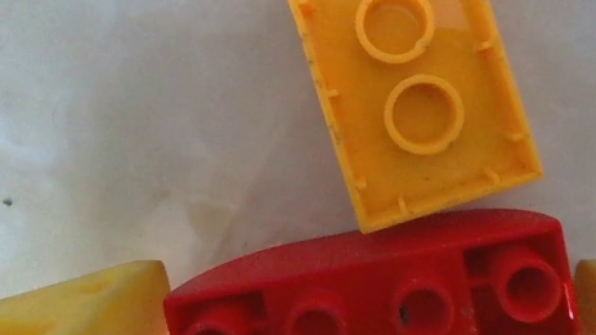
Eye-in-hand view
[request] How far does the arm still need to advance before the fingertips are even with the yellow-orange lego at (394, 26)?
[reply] 1.6 cm more.
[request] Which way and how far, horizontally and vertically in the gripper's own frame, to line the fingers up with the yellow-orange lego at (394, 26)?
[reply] Shift 0.4 cm right and 4.5 cm up.
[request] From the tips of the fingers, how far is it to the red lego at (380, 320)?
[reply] Around 1.9 cm to the red lego at (380, 320).
